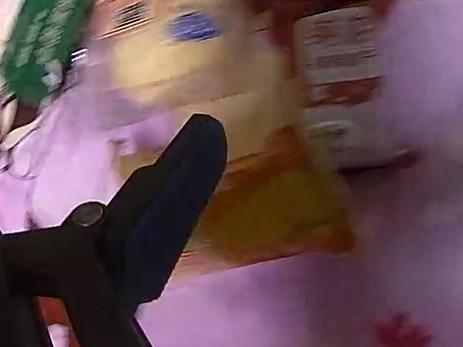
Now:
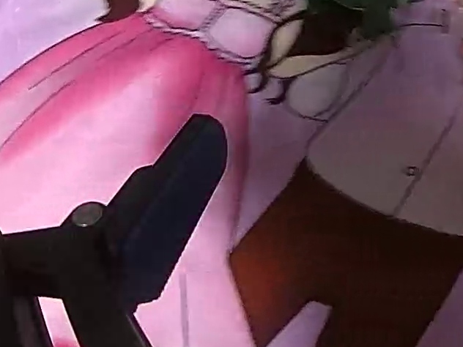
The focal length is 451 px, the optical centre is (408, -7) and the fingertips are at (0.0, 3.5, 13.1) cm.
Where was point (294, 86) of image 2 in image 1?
[14, 154]
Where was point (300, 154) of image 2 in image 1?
[26, 208]
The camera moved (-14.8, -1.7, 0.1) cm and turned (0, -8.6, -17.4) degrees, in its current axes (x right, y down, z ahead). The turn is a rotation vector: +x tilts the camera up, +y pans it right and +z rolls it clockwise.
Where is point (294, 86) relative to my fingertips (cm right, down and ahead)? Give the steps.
Match in image 1: (14, 154)
Lens distortion: too large to triangulate
Depth by eye ≈ 18.6 cm
Right of the camera ≈ -4.8 cm
Down from the camera ≈ 4.0 cm
Offset = (right, down, depth) - fingertips = (-4.8, 4.0, 18.6) - (0.0, 3.5, 13.1) = (-4.8, 0.5, 5.5) cm
Between the fingers? no
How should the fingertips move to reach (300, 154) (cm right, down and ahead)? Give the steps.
Match in image 1: (26, 208)
Lens distortion: too large to triangulate
Depth by eye ≈ 17.2 cm
Right of the camera ≈ -4.4 cm
Down from the camera ≈ 6.6 cm
Offset = (right, down, depth) - fingertips = (-4.4, 6.6, 17.2) - (0.0, 3.5, 13.1) = (-4.4, 3.1, 4.1) cm
Between the fingers? no
